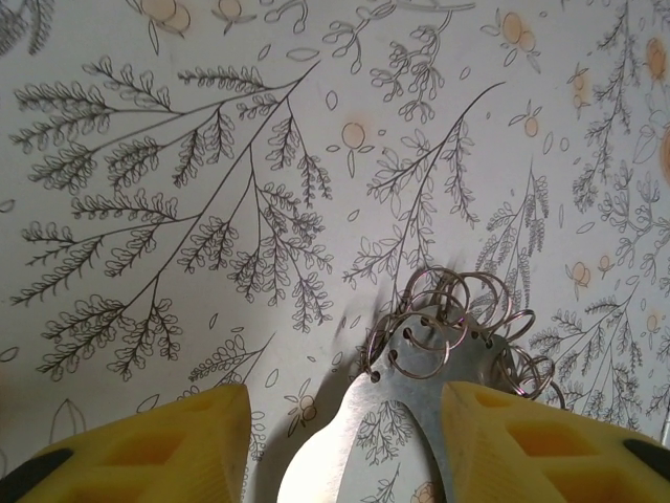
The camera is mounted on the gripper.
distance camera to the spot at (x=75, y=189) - 4 in
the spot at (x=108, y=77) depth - 4 in
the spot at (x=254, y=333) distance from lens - 5 in
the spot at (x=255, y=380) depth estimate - 5 in
